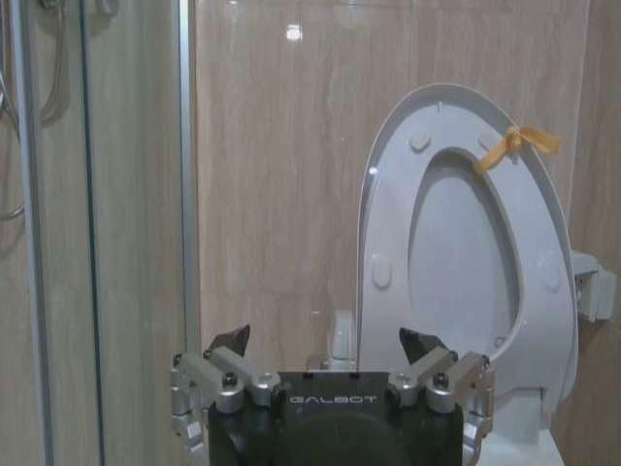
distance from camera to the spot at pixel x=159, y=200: 30.8 inches
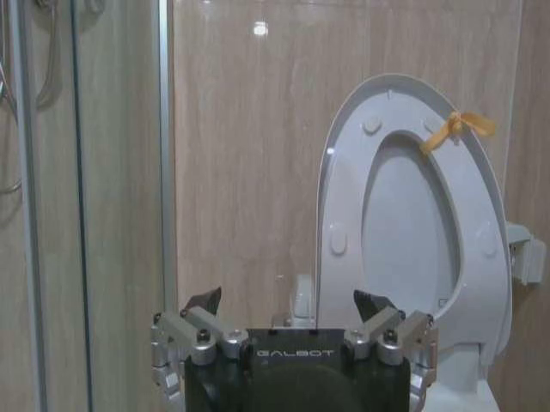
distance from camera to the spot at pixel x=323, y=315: 21.0 inches
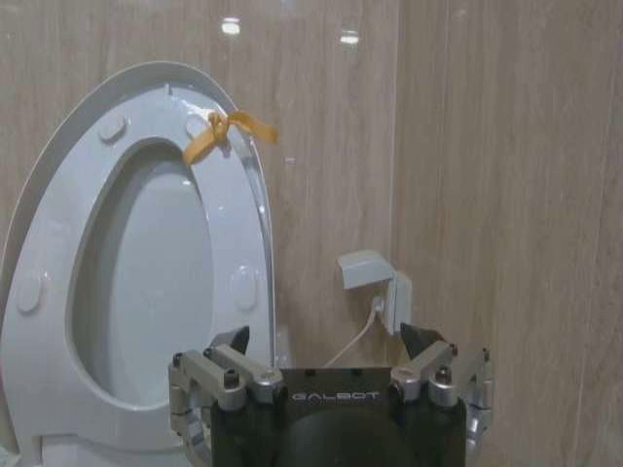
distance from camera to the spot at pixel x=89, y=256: 17.5 inches
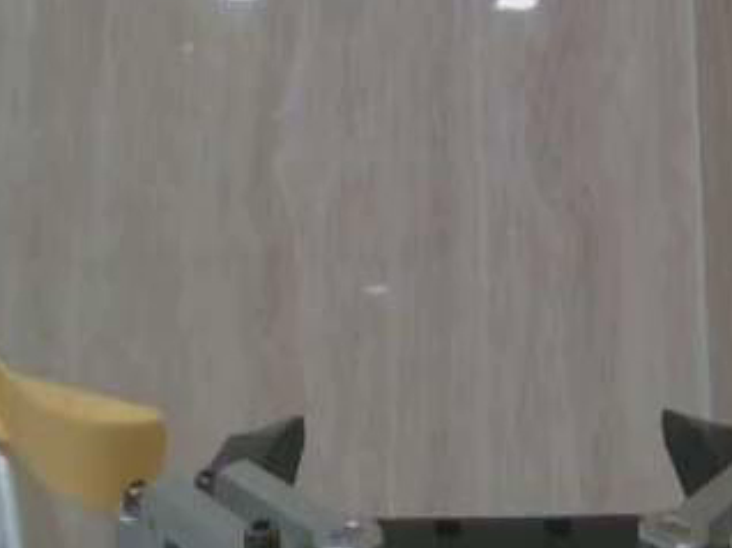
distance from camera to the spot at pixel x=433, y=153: 19.1 inches
